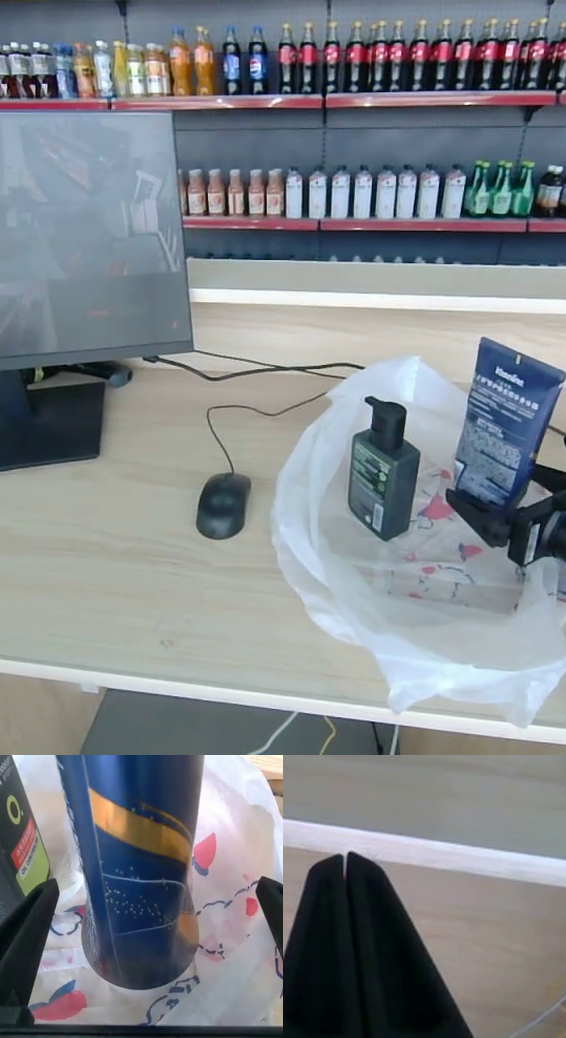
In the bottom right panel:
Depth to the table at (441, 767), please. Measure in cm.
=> roughly 37.4 centimeters
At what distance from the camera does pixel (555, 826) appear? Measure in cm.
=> roughly 34.0 centimeters
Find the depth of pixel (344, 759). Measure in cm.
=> roughly 35.6 centimeters
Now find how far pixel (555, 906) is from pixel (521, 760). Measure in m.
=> roughly 0.499 meters
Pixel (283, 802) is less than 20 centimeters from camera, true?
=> no
